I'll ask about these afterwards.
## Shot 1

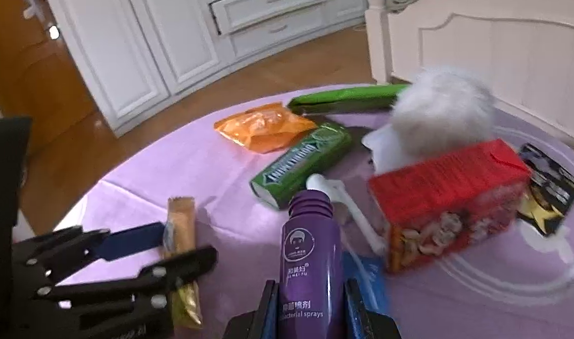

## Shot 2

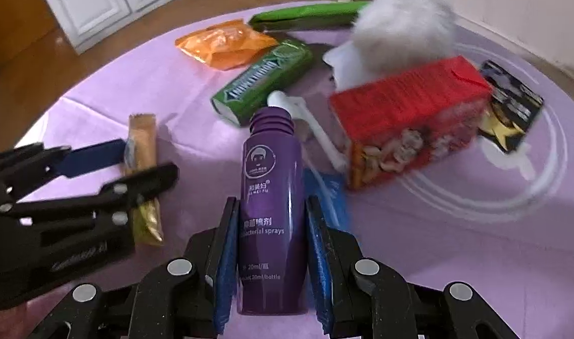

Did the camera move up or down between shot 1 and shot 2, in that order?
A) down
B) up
A
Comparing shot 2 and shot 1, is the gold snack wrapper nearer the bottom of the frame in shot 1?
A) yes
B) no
A
